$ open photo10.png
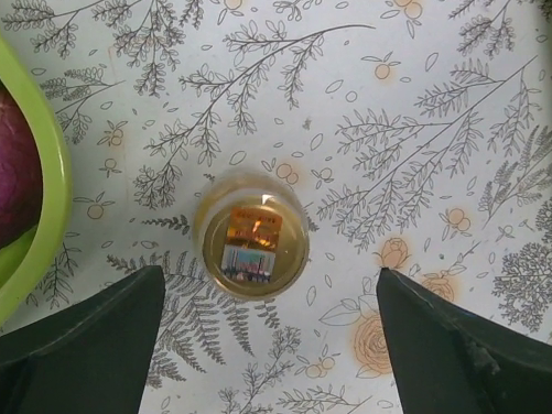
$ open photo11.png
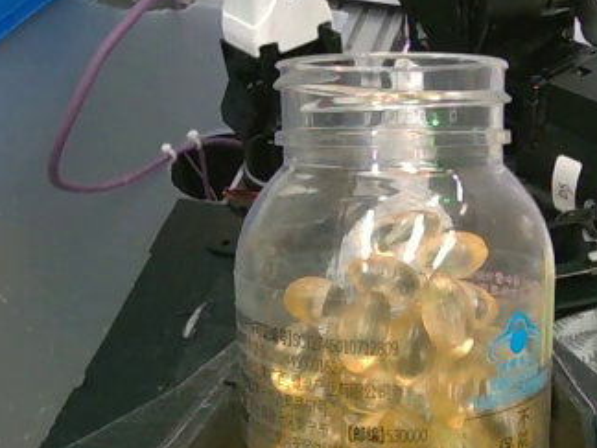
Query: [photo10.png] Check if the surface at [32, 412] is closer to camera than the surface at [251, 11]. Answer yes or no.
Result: yes
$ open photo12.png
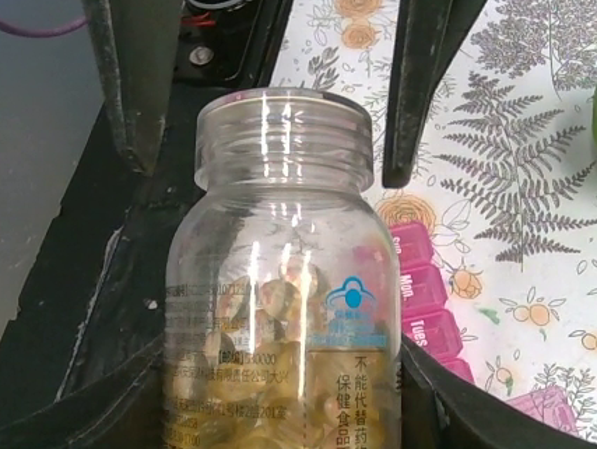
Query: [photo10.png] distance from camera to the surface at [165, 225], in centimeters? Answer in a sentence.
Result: The surface at [165, 225] is at a depth of 24 cm.
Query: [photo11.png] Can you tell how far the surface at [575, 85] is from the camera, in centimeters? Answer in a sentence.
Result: The camera is separated from the surface at [575, 85] by 30 cm.
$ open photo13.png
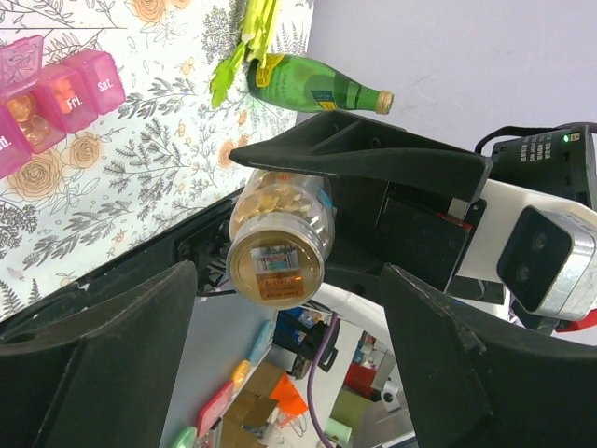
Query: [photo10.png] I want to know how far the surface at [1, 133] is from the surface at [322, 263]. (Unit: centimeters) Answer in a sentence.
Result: As the crow flies, the surface at [1, 133] to the surface at [322, 263] is 17 cm.
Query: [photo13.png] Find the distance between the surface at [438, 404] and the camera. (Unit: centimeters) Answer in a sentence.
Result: The distance from the camera to the surface at [438, 404] is 9 cm.
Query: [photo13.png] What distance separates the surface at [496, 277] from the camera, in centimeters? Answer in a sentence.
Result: The camera sees the surface at [496, 277] at a depth of 20 cm.
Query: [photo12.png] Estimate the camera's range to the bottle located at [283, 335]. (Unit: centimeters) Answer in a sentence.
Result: The camera sees the bottle located at [283, 335] at a depth of 10 cm.
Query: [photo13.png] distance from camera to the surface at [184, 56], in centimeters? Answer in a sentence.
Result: From the lens, the surface at [184, 56] is about 36 cm away.
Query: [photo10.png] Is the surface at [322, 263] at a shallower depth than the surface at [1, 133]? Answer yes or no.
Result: no
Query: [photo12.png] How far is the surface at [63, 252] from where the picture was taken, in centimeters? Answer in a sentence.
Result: The camera sees the surface at [63, 252] at a depth of 38 cm.
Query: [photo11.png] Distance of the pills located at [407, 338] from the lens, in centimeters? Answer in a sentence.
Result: The camera sees the pills located at [407, 338] at a depth of 10 cm.
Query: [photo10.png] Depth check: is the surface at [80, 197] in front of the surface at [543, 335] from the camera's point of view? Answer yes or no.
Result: yes
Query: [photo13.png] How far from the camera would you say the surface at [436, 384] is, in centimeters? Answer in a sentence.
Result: The depth of the surface at [436, 384] is 9 cm.
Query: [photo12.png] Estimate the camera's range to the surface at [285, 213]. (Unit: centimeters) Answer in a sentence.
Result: The scene depth at the surface at [285, 213] is 10 cm.
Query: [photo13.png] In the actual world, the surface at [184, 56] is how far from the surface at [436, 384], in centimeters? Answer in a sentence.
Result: The distance of the surface at [184, 56] from the surface at [436, 384] is about 37 cm.
